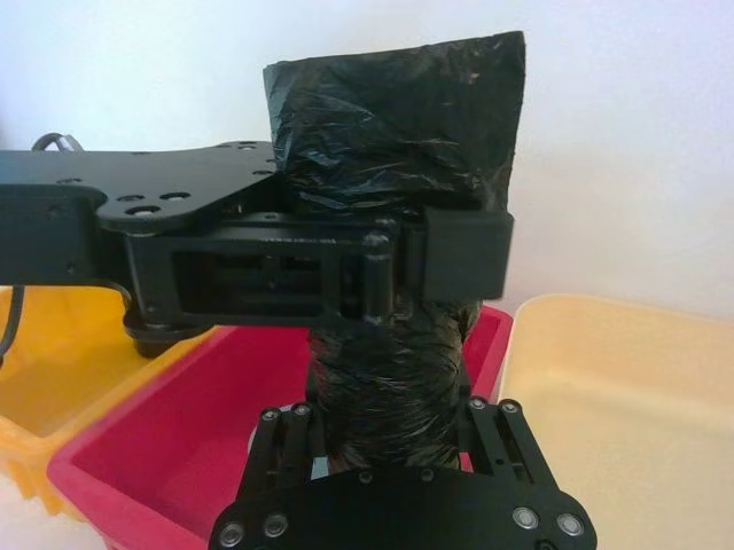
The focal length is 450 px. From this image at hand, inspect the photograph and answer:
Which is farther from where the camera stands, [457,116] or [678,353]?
[678,353]

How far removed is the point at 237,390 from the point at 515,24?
1.101 feet

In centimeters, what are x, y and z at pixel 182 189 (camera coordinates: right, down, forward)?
(-3.9, -1.8, 9.5)

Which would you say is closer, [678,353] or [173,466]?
[173,466]

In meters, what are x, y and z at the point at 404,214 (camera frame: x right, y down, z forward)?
(0.008, -0.013, 0.101)

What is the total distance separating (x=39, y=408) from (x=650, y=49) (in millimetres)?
496

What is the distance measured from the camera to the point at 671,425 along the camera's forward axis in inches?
13.46

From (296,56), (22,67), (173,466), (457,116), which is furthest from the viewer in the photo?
(22,67)

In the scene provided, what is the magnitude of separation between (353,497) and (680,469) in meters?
0.310

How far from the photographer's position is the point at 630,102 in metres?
0.316

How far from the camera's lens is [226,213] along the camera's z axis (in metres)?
0.092

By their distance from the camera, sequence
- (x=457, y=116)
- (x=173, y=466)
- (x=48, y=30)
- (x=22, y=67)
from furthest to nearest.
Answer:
(x=22, y=67), (x=48, y=30), (x=173, y=466), (x=457, y=116)

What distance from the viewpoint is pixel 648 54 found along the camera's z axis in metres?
0.299

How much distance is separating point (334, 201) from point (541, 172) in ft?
1.013

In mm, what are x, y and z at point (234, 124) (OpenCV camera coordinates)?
(-149, -167, 497)

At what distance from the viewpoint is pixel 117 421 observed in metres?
0.233

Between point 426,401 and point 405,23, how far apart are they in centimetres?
33.7

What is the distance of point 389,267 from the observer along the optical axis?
0.297 ft

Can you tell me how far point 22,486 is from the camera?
261mm

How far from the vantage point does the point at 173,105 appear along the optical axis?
528 mm

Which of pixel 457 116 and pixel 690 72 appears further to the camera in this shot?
pixel 690 72

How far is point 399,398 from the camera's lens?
0.127 m

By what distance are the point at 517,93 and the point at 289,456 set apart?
0.108m
